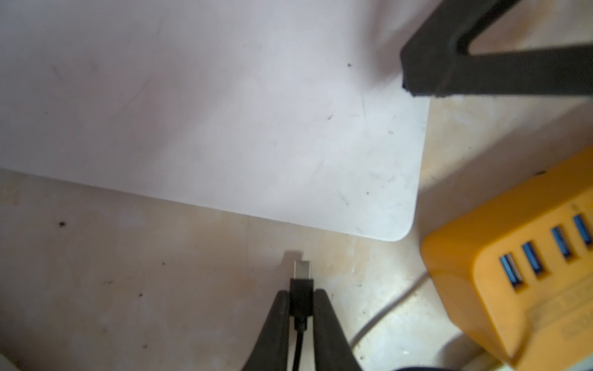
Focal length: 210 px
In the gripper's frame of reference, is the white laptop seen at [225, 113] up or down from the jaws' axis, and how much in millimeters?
up 73
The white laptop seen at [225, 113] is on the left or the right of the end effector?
left
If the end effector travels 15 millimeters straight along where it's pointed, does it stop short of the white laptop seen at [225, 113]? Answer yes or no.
yes
